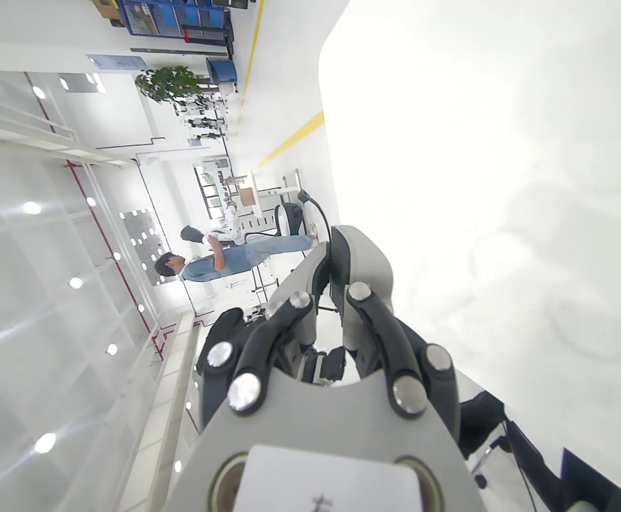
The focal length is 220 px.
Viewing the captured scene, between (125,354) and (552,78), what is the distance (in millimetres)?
7060

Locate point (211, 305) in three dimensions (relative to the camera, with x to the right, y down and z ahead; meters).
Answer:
(-3.461, 1.934, 6.334)

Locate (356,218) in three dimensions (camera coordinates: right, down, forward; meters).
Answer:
(0.064, -0.048, 0.502)

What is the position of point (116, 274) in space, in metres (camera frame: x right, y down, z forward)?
(-5.208, 0.864, 5.301)

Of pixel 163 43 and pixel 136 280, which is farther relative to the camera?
pixel 136 280

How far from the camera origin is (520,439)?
624 millimetres

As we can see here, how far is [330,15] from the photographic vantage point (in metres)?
1.476

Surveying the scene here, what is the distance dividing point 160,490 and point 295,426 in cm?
638.2

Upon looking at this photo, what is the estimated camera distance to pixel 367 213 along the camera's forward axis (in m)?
0.459

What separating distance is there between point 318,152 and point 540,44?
2.137 m

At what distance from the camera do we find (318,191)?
7.900 feet

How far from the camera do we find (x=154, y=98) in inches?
177.63

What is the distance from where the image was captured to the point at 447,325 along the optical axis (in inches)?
13.13

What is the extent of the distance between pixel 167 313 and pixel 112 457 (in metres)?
3.050

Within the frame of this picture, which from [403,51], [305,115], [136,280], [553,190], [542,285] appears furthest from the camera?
[136,280]

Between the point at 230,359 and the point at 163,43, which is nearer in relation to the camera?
the point at 230,359

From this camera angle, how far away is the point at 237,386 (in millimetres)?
57

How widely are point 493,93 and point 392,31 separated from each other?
0.175 m

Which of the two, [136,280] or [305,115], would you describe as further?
[136,280]

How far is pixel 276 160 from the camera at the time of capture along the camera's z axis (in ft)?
11.503

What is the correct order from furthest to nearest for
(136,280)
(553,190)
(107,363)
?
(136,280)
(107,363)
(553,190)

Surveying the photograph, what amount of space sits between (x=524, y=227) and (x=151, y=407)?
721.7 centimetres

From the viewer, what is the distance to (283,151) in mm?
3140
